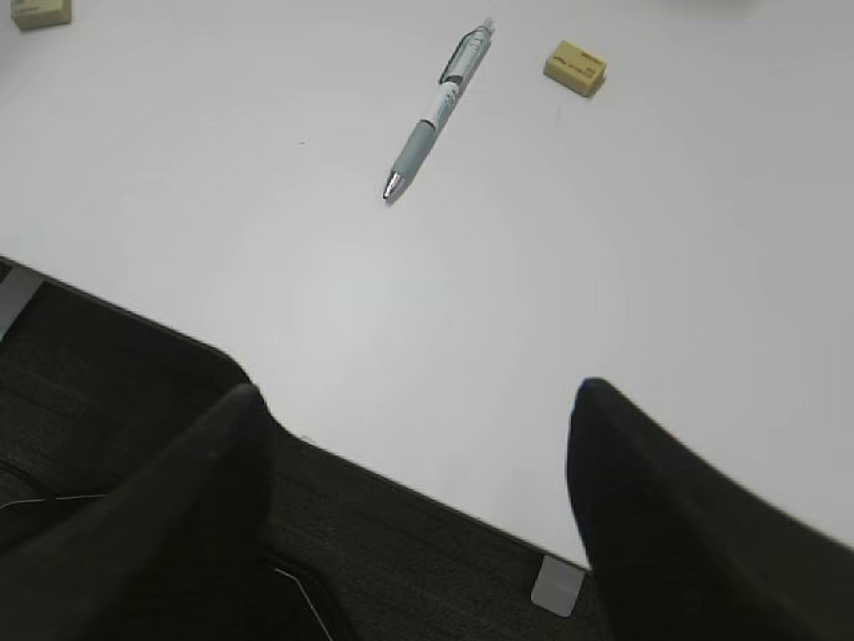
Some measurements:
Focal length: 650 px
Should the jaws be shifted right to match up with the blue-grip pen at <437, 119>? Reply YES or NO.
YES.
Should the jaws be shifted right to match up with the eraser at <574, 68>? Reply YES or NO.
YES.
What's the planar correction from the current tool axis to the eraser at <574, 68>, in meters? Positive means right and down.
(0.098, -0.033)
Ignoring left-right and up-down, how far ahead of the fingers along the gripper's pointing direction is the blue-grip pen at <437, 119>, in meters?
0.291
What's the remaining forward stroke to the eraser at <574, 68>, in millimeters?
316
